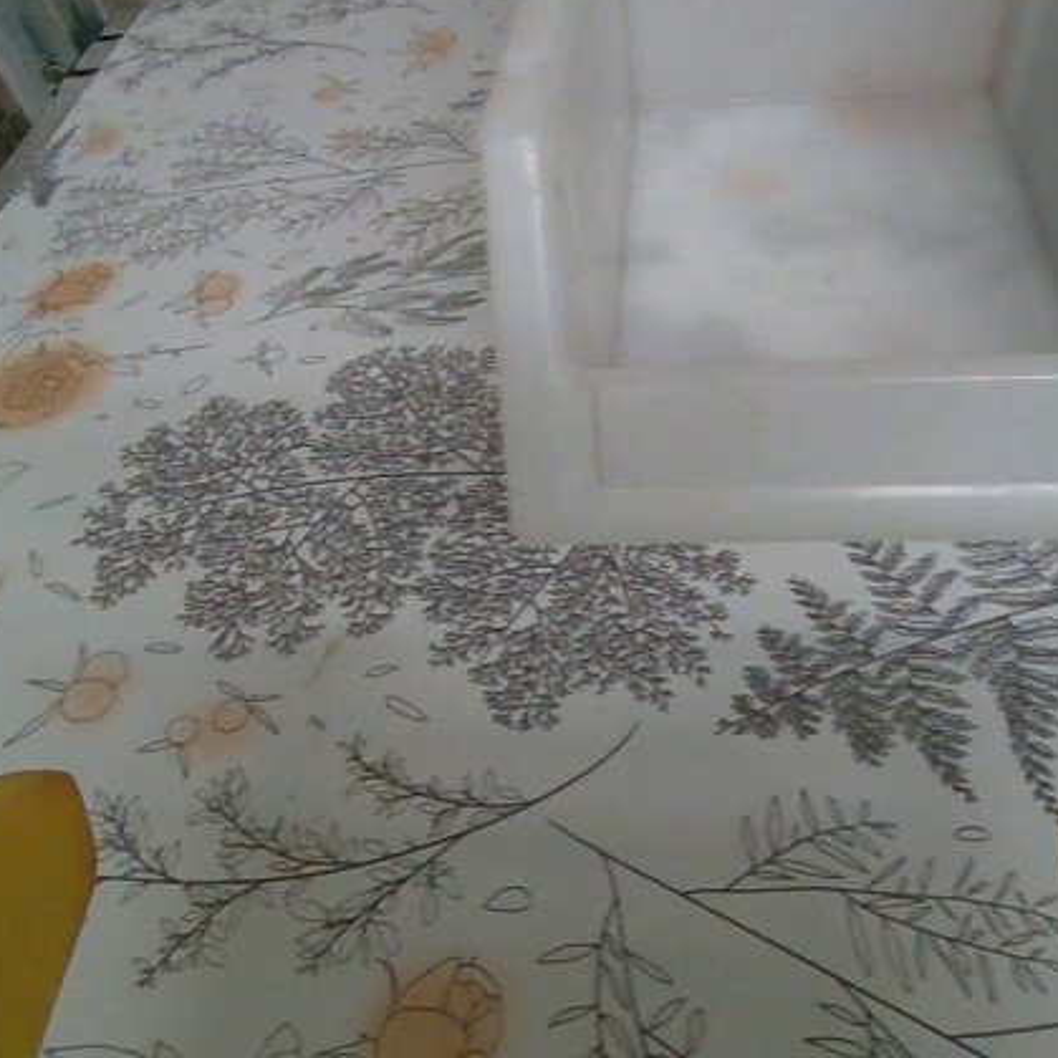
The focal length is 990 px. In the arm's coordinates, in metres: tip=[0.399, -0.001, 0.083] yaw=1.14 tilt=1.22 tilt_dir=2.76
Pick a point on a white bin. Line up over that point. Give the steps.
White bin: at (877, 225)
Spot straight below the gripper: (634, 1002)
Gap right in the image ≈ 0.069 m
Gap up in the image ≈ 0.167 m
Image right, in the arm's axes = (cos(yaw), sin(yaw)) = (cos(1.14), sin(1.14)) = (0.418, 0.909)
Image up, in the arm's axes = (-sin(yaw), cos(yaw)) = (-0.909, 0.418)
Move = gap right × image right + gap up × image up = 0.069 × (0.418, 0.909) + 0.167 × (-0.909, 0.418) = (-0.123, 0.133) m
Target = tip + move = (0.399, -0.001) + (-0.123, 0.133) = (0.276, 0.132) m
Length of the move = √((-0.123)² + 0.133²) = 0.181 m
Lined up to begin with (within 0.02 m)? 0.181 ≥ 0.02, so no
